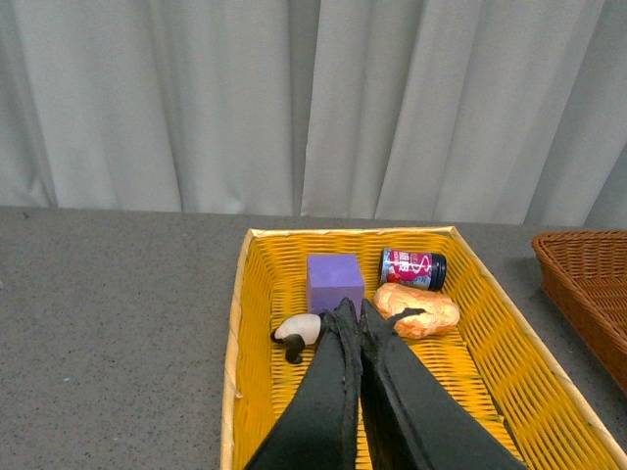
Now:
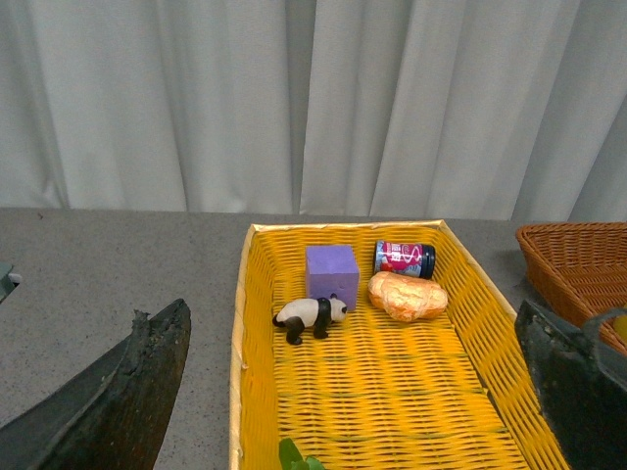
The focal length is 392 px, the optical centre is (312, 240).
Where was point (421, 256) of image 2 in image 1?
[431, 266]
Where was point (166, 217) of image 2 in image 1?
[159, 218]
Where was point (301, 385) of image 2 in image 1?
hidden
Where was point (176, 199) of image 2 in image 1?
[170, 199]
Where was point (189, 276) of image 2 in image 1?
[182, 284]
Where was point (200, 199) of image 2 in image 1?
[195, 199]
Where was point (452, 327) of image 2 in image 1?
[464, 345]
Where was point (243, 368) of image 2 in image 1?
[237, 397]
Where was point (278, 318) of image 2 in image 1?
[277, 335]
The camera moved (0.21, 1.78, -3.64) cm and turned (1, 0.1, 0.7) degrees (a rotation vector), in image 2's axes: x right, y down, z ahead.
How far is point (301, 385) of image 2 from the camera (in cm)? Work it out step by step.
Match in image 1: hidden, so can't triangulate
Depth ~ 39.4 cm
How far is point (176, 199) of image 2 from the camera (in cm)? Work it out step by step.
Match in image 1: (170, 199)
Lens distortion: small
Corrected for the turn = (170, 199) rotated by (-1, -0.1, -0.7) degrees = (169, 208)
Parallax in y = 208 - 199 = 9 px, too small to triangulate
Depth ~ 67.4 cm
